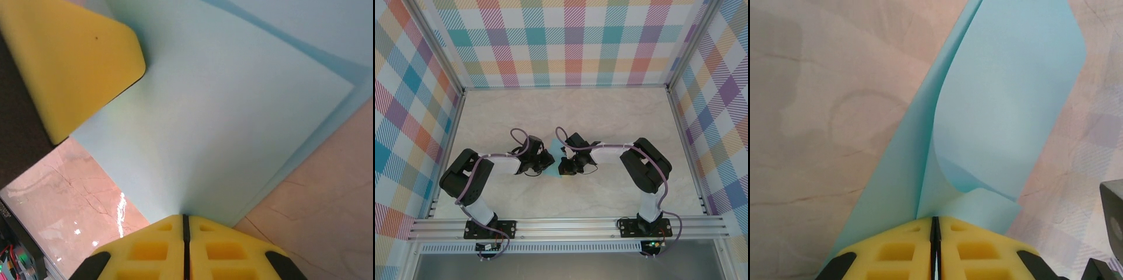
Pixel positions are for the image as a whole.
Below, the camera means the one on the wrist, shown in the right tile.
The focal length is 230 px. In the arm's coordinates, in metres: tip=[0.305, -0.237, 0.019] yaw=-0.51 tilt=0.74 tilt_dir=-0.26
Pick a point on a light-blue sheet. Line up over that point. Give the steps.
Light-blue sheet: at (1011, 99)
Where the gripper would land: (931, 225)
Offset right in the image ≈ 0.048 m
Offset up in the image ≈ 0.047 m
Image right, in the arm's axes = (cos(yaw), sin(yaw)) = (cos(-0.51), sin(-0.51)) = (0.873, -0.488)
Image up, in the arm's axes = (-sin(yaw), cos(yaw)) = (0.488, 0.873)
Move = offset right × image right + offset up × image up = 0.048 × (0.873, -0.488) + 0.047 × (0.488, 0.873) = (0.065, 0.018) m
Target = tip + move = (0.305, -0.237) + (0.065, 0.018) = (0.370, -0.219) m
Distance to move = √(0.065² + 0.018²) = 0.067 m
Lined up already (within 0.02 m)? 0.067 ≥ 0.02, so no
